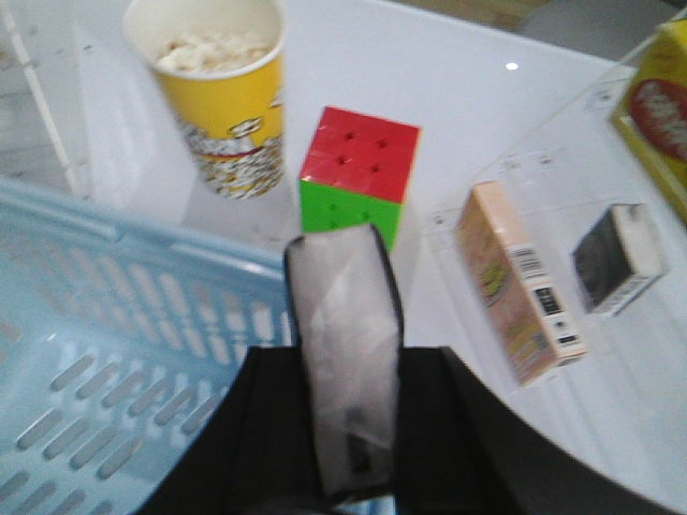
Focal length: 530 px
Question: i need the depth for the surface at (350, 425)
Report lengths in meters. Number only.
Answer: 0.098

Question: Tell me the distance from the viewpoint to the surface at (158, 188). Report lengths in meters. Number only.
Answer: 0.521

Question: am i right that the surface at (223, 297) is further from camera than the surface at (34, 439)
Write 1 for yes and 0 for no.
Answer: 0

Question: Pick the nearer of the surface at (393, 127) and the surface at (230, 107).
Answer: surface at (230, 107)

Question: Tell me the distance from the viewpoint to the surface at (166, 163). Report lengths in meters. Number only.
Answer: 0.537

